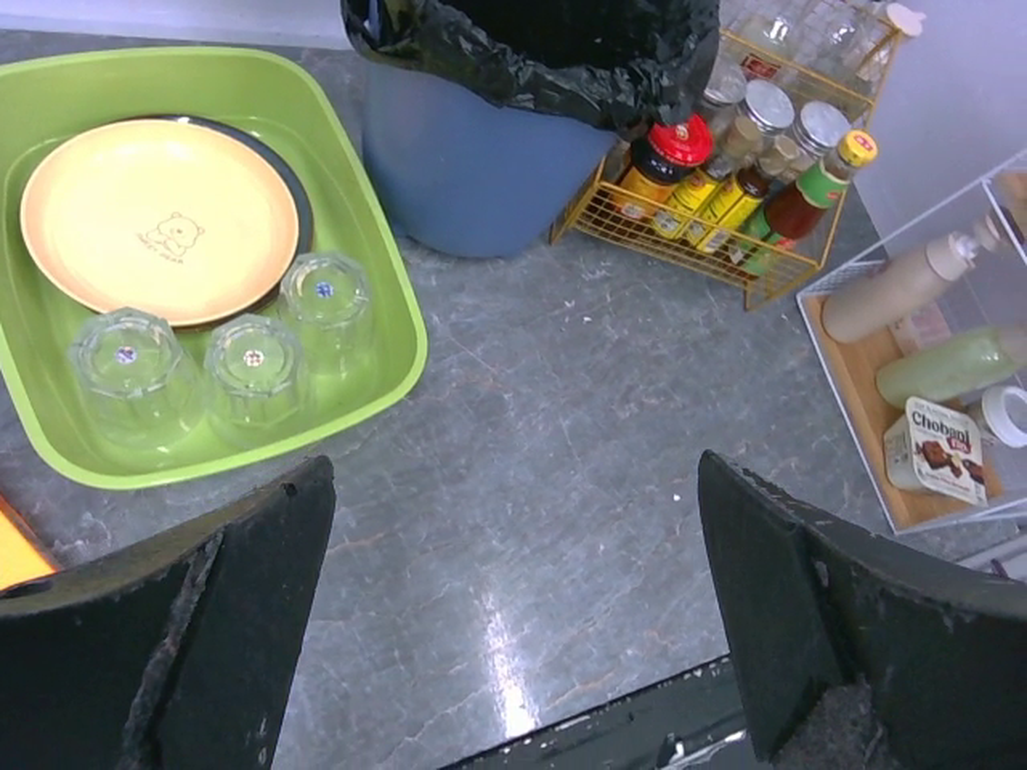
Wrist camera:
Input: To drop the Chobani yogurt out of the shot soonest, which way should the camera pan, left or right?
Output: Left.
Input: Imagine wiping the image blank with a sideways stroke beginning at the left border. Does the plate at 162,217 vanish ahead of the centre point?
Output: Yes.
